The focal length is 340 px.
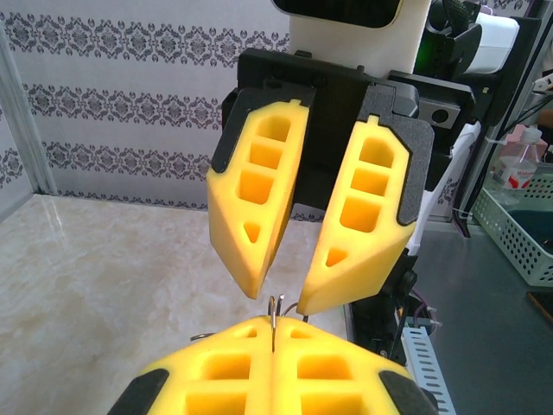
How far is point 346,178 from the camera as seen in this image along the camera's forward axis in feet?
0.347

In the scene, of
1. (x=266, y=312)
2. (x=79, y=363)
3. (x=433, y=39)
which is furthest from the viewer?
(x=266, y=312)

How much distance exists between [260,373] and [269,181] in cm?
6.0

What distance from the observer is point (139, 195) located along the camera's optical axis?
2.844ft

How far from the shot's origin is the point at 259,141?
113 millimetres

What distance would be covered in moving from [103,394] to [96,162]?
0.572 metres

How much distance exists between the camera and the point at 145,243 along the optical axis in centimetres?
68.0

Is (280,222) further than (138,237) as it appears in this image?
No

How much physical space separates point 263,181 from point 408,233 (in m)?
0.046

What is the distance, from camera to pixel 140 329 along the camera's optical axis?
0.513 metres

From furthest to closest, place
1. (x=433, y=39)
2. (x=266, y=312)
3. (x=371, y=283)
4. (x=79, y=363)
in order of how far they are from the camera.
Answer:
(x=266, y=312) > (x=79, y=363) > (x=433, y=39) > (x=371, y=283)

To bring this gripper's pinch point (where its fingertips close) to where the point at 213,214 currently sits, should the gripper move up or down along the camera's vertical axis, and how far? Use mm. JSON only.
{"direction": "up", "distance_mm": 33}

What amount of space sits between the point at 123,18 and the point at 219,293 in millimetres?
549

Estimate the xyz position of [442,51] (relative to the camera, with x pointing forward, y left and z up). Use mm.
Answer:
(217, -111, 103)

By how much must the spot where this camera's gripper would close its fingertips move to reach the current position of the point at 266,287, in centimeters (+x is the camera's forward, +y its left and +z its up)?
(50.7, 0.8, -10.2)

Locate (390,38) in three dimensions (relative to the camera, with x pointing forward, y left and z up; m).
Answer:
(0.128, -0.045, 0.065)

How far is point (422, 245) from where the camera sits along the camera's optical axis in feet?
2.357

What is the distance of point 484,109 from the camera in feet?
1.357

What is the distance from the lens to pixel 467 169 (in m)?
0.733

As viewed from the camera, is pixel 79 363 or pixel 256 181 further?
pixel 79 363

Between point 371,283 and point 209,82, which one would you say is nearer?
point 371,283

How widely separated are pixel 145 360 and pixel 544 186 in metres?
0.996

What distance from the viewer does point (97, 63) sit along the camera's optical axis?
0.696 m

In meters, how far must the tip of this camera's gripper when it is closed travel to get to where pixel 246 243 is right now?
0.026

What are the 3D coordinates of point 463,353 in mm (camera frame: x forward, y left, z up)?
(509, -292, -216)

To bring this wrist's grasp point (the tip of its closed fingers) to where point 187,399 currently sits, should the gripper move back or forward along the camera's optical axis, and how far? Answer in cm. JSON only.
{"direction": "back", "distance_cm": 3.5}

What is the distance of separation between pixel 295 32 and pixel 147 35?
63.4 cm
